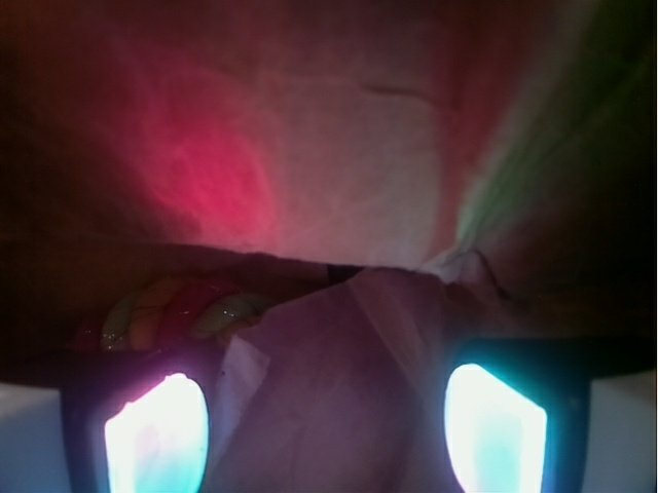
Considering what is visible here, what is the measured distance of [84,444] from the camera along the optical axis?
0.045 m

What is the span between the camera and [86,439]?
45 mm
